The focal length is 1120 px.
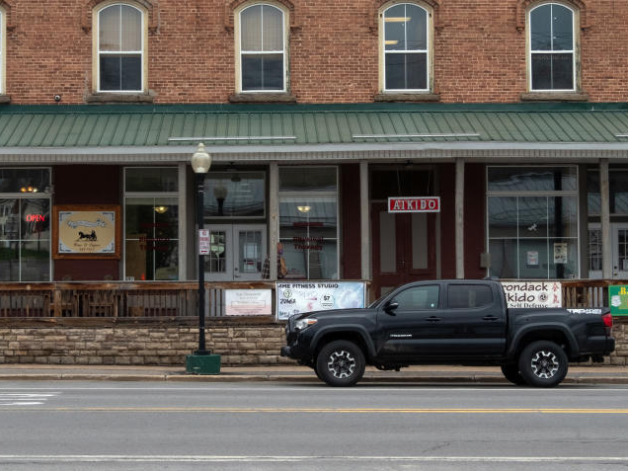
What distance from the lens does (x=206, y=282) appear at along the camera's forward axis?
21.2 metres

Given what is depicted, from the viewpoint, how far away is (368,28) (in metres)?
23.9

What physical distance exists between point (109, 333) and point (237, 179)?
4620 mm

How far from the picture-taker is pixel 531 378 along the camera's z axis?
1777 cm

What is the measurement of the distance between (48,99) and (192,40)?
3.27m

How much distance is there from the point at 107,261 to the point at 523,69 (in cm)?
976

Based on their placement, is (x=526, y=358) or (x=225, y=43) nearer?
(x=526, y=358)

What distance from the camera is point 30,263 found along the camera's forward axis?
23540 mm

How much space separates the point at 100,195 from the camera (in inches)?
924

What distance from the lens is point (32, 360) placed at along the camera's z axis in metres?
21.0

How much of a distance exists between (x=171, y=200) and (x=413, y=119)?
5318 mm

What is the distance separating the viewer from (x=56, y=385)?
18.0 m

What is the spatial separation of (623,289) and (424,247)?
443 cm

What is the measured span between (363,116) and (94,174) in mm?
5785

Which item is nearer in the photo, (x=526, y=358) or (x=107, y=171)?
(x=526, y=358)

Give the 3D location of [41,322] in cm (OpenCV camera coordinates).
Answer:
(-513, 164, 2110)

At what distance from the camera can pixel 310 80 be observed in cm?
2389

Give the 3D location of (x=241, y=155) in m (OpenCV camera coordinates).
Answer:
(-1.38, -1.52, 21.33)

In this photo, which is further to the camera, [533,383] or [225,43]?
[225,43]

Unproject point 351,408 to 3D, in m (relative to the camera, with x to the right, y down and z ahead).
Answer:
(0.46, 2.15, 14.09)

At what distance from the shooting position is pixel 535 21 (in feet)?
79.7
